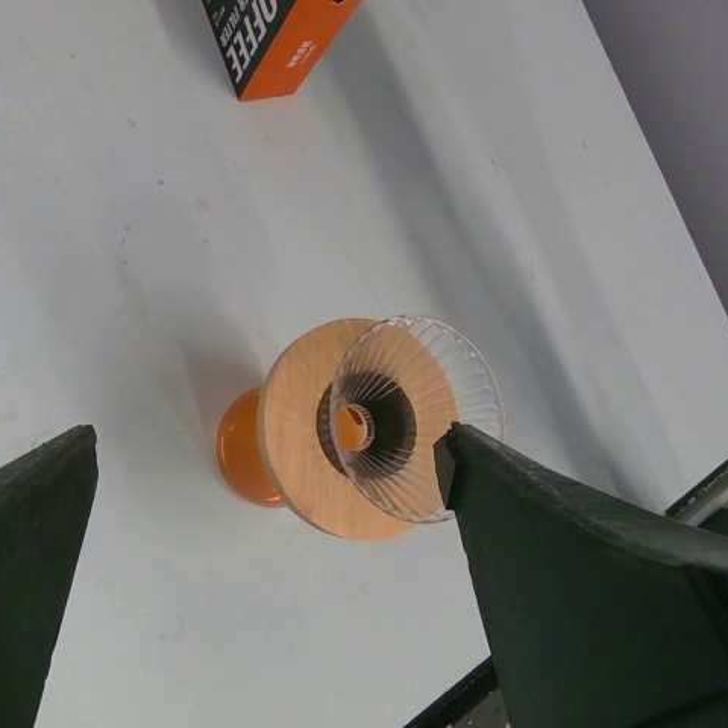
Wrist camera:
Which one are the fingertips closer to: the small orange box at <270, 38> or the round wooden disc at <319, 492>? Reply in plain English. It's the round wooden disc that's closer.
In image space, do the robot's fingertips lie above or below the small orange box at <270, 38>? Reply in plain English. The robot's fingertips appear below the small orange box at <270, 38> in the picture.
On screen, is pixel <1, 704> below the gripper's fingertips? Yes.
